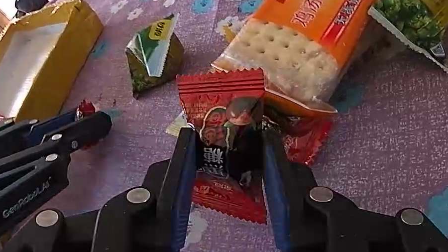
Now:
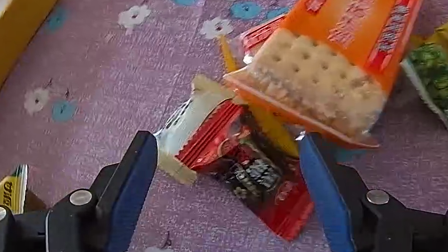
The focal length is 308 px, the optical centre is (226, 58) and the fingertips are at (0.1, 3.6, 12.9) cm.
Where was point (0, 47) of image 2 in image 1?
[53, 79]
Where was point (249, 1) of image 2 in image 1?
out of view
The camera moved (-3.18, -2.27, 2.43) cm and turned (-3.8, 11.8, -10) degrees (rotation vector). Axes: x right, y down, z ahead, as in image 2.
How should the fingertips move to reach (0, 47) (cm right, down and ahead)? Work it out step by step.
Same point in image 1: (53, 79)
Lens distortion: too large to triangulate
Depth: about 19.6 cm
Right of the camera: about -18.0 cm
Down from the camera: about -0.9 cm
Offset = (right, down, depth) - fingertips = (-18.0, -0.9, 19.6) - (0.1, 3.6, 12.9) = (-18.1, -4.5, 6.7) cm
Would closing now pinch that exact spot? no
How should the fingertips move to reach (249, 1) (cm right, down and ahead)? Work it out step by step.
Same point in image 1: out of view, so can't triangulate
Depth: about 19.9 cm
Right of the camera = (x - centre x) * depth / focal length = (249 - 226) * 19.9 / 308 = 1.5 cm
Down from the camera = (y - centre y) * depth / focal length = (1 - 58) * 19.9 / 308 = -3.7 cm
Offset = (right, down, depth) - fingertips = (1.5, -3.7, 19.9) - (0.1, 3.6, 12.9) = (1.4, -7.3, 7.0) cm
Would closing now pinch that exact spot? no
